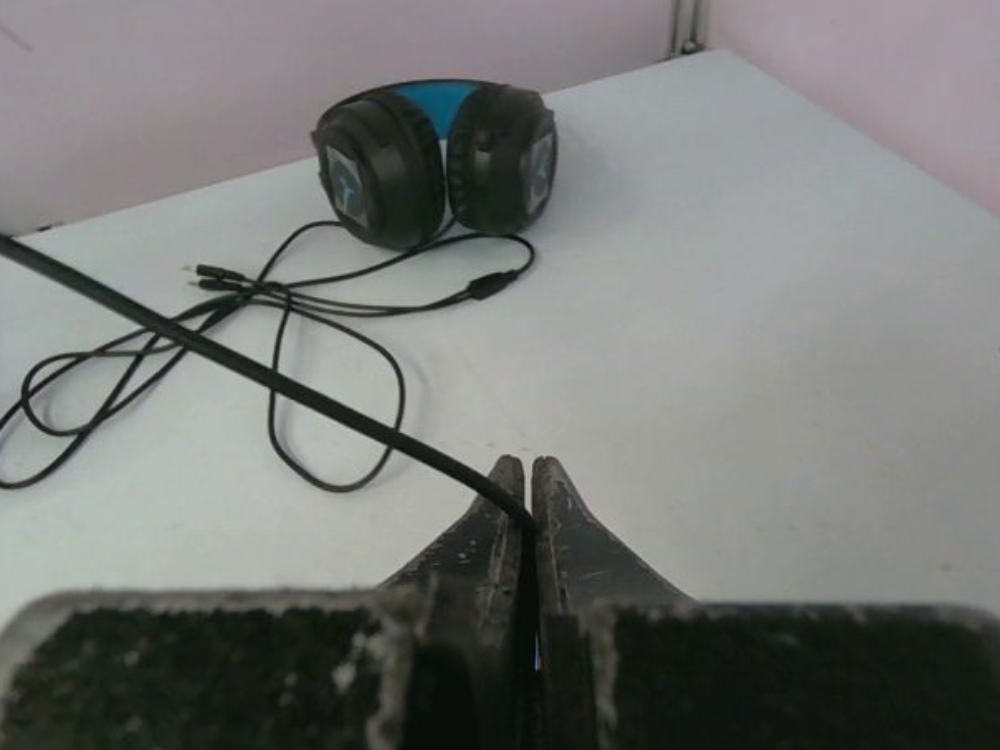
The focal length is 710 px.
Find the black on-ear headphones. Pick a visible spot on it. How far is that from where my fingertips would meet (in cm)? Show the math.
Where the fingertips would meet: at (528, 473), depth ~ 14.9 cm
Black on-ear headphones: at (387, 179), depth ~ 44.4 cm
Forward = object depth - fingertip depth = 44.4 - 14.9 = 29.5 cm
Right of the fingertips ~ -8.9 cm
Down from the fingertips ~ -14.8 cm
Distance = sqrt(forward**2 + right**2 + down**2) = sqrt(29.5**2 + (-8.9)**2 + (-14.8)**2) = 34.2 cm
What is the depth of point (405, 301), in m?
0.48
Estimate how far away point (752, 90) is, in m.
0.65
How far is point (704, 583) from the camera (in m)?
0.34
